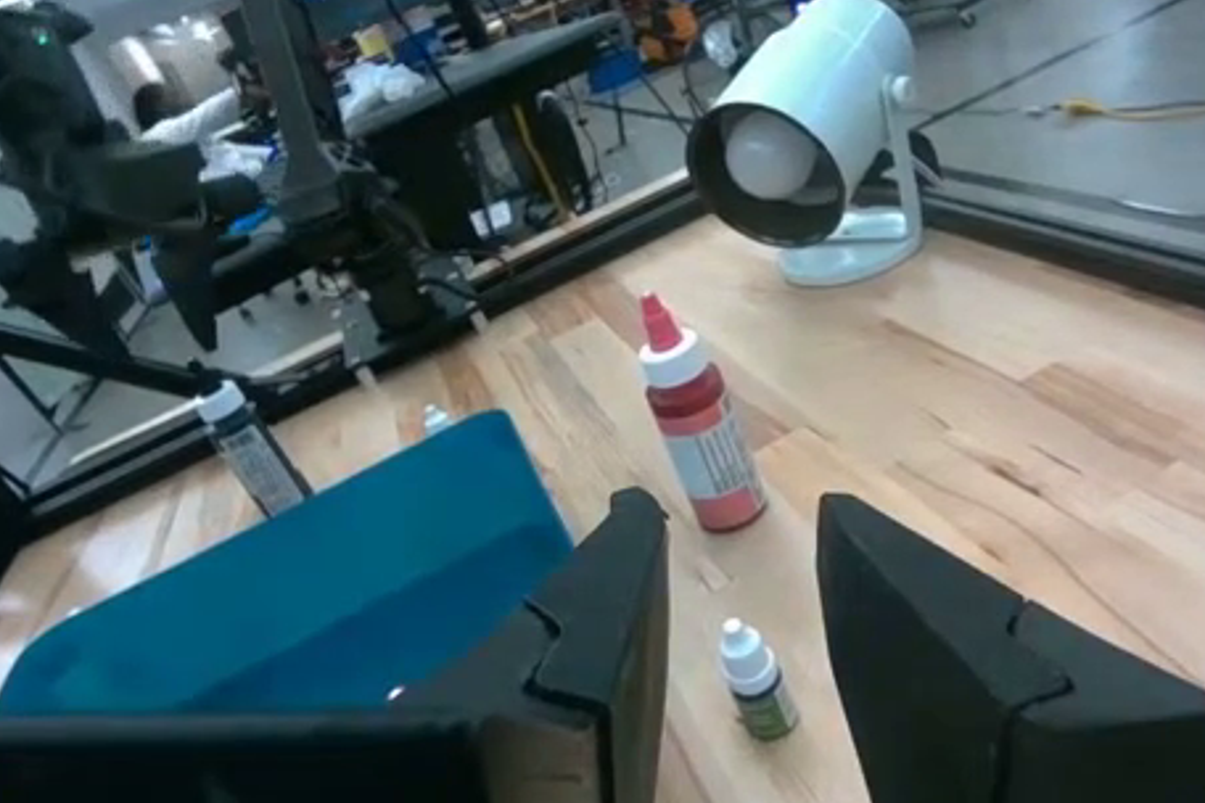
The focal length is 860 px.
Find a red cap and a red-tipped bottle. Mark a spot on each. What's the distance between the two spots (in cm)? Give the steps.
Red cap: pixel (654, 315), depth ≈ 36.6 cm
Red-tipped bottle: pixel (691, 400), depth ≈ 36.9 cm
Difference across the image ≈ 3.9 cm
Depth difference = 36.9 - 36.6 = 0.3 cm
Total distance = √(difference across the image² + depth difference²) = √(3.9² + 0.3²) = 3.9 cm
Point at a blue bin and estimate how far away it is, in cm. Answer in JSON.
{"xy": [344, 598], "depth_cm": 44.8}
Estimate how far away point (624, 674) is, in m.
0.07
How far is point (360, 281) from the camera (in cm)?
72.8
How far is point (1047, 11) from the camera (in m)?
3.85
